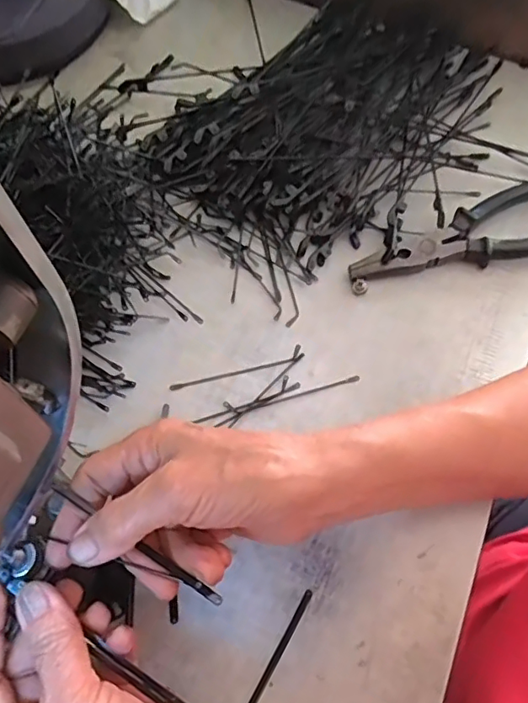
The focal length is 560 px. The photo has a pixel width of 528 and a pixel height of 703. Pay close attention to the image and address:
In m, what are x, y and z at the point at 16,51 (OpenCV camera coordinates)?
(-0.188, -0.224, 0.460)

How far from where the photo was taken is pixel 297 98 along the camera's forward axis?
43.3 cm

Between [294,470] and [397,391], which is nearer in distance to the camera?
[294,470]

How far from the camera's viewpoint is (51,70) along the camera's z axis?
1.576ft

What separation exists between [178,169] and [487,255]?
0.738 ft

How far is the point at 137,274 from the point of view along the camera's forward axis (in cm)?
37.8

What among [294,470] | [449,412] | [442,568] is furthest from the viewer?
[442,568]

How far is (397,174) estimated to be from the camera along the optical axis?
1.405 ft

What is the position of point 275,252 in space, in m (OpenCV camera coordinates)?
(0.009, -0.067, 0.398)

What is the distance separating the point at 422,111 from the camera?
432 millimetres

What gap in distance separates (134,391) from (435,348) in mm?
194

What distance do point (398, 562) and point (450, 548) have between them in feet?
0.101

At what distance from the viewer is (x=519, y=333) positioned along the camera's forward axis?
374 millimetres

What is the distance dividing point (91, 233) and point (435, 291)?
22.8cm

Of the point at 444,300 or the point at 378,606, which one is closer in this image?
the point at 378,606

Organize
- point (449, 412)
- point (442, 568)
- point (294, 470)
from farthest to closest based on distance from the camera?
point (442, 568) → point (449, 412) → point (294, 470)

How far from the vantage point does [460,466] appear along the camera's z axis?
26.8 cm

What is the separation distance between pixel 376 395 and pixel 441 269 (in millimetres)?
107

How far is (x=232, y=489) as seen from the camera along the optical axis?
0.755ft

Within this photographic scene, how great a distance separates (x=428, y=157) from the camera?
42.6 cm

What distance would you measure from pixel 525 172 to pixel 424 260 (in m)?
0.122

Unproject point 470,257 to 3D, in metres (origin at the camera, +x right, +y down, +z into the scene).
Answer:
(0.141, -0.062, 0.390)

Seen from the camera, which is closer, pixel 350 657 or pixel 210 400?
pixel 350 657
